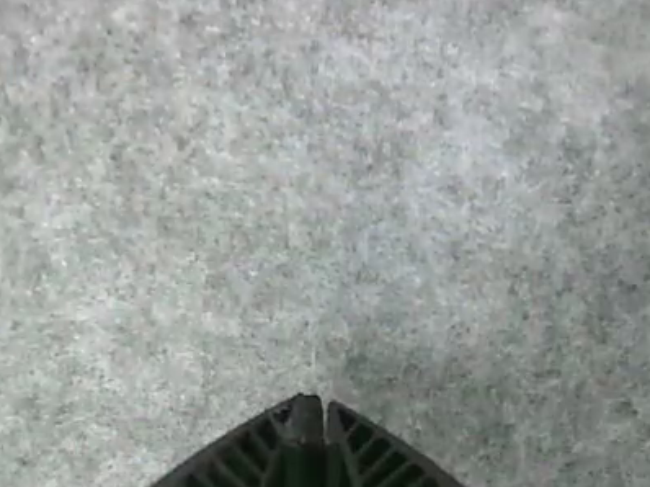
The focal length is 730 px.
(1) How far away does the surface at <126, 337> sit from the point where this was shot (m)?
Solution: Roughly 0.142 m.
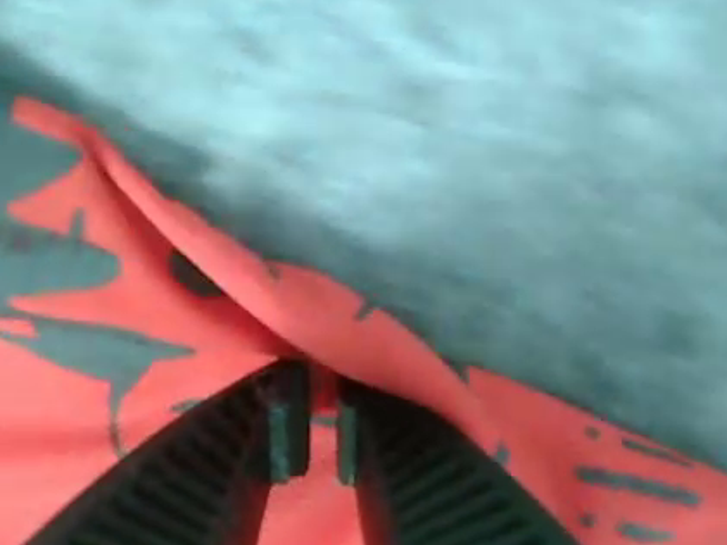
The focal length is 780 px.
(2) How far away does the surface at <363, 90> sit from the point where this was shot (m)?
Solution: Roughly 0.095 m.
